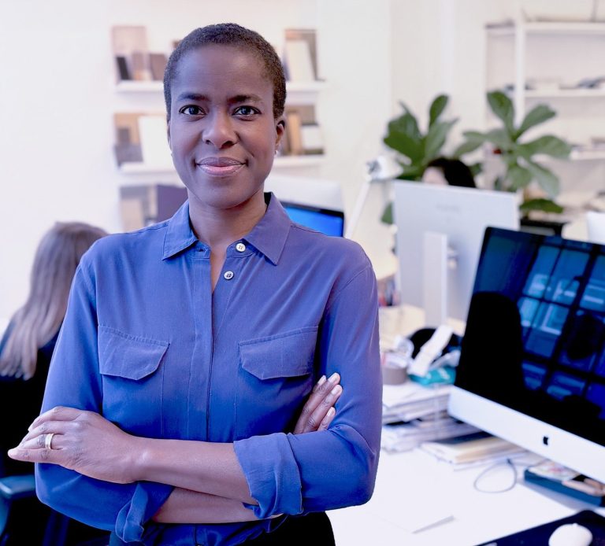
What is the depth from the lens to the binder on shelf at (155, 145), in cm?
453.9
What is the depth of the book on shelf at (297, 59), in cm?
478.9
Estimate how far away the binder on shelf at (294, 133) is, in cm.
487.1
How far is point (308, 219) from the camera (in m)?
2.31
